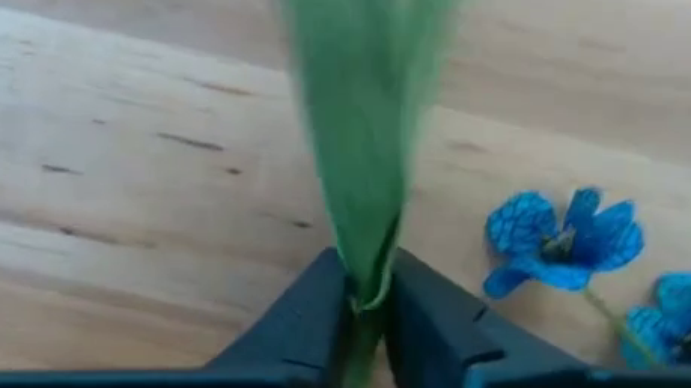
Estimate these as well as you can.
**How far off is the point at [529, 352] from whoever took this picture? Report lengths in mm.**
The depth is 63 millimetres.

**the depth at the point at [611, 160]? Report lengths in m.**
It's about 0.123 metres away.

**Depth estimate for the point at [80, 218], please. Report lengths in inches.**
Roughly 4.3 inches.

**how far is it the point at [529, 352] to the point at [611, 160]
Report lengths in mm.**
About 79 millimetres apart.

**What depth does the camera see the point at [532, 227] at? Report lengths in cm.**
About 11.7 centimetres from the camera.

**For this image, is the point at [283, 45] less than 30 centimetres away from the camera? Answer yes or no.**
Yes

